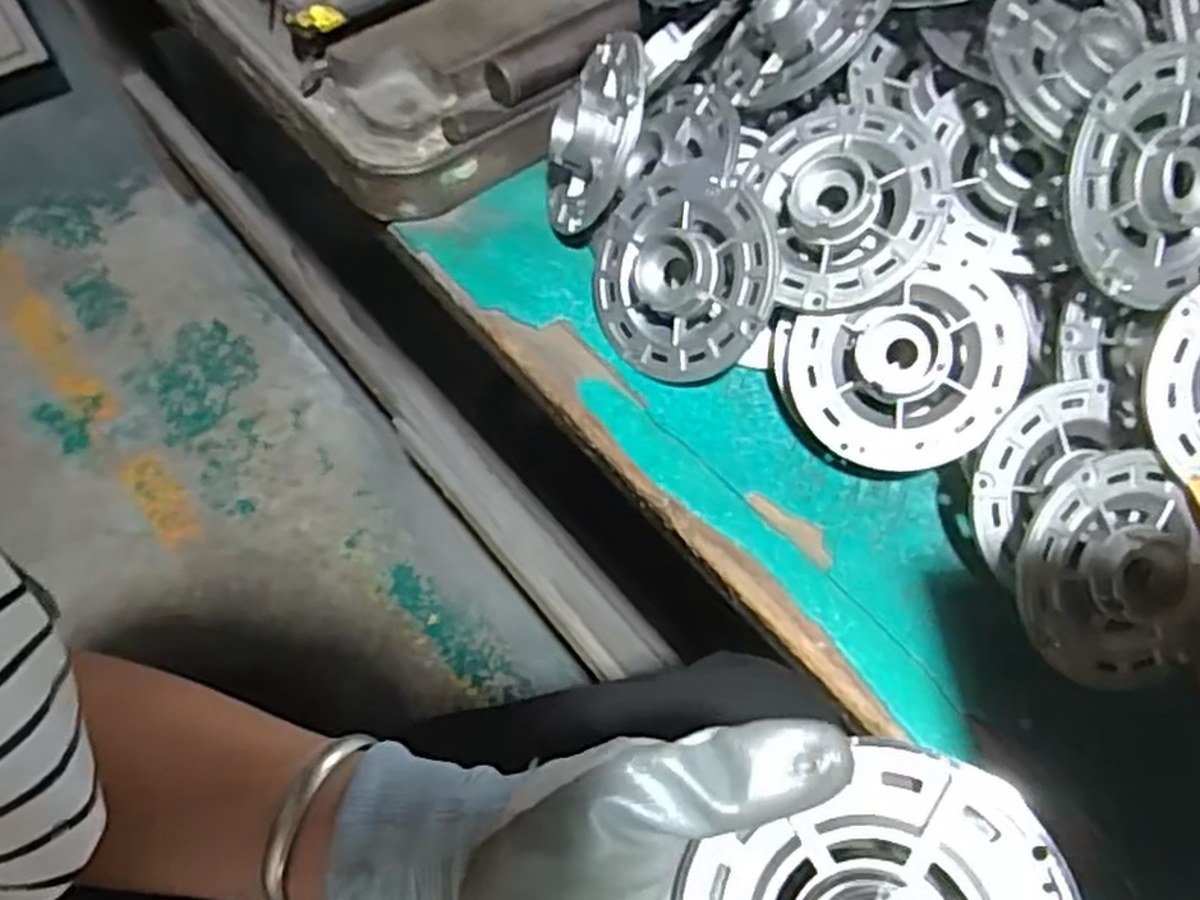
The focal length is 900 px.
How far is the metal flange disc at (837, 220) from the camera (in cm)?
46.0
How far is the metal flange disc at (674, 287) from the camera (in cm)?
48.3
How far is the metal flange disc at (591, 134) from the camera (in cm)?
51.1
